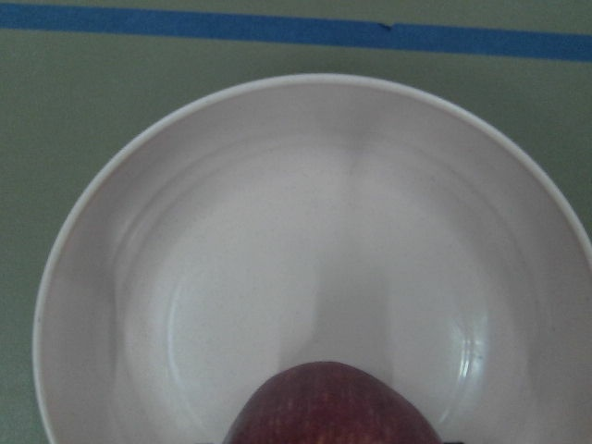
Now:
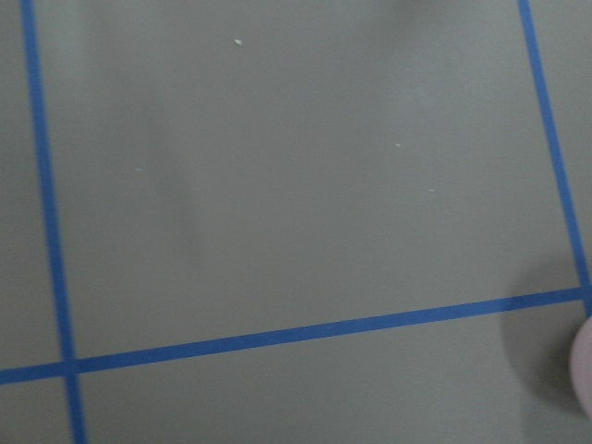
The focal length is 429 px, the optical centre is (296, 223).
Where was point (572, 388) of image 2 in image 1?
out of view
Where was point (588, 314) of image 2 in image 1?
out of view
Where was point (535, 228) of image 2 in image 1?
out of view
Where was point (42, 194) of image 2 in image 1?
out of view
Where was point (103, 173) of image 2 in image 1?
out of view
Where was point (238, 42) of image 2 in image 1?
out of view
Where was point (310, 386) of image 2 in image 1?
out of view
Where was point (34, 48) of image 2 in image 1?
out of view
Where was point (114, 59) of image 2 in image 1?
out of view
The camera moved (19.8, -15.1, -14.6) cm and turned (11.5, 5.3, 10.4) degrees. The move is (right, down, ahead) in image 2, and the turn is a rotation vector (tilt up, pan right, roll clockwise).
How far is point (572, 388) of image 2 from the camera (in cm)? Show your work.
In image 1: out of view, so can't triangulate
Depth ≈ 34.7 cm
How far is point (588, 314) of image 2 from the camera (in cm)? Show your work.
In image 1: out of view, so can't triangulate
Depth ≈ 35.5 cm
